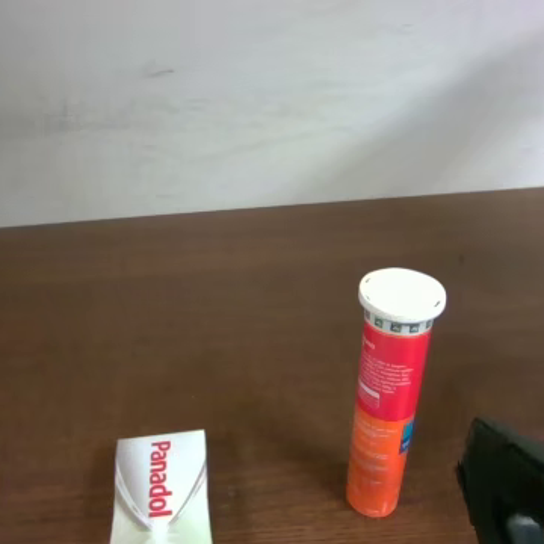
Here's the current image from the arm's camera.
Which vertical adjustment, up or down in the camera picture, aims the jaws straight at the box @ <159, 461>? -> down
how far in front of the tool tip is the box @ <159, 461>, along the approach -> roughly 4.7 inches
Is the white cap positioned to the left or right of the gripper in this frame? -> right
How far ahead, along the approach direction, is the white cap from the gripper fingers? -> roughly 4.2 inches
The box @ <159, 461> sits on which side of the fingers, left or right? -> left
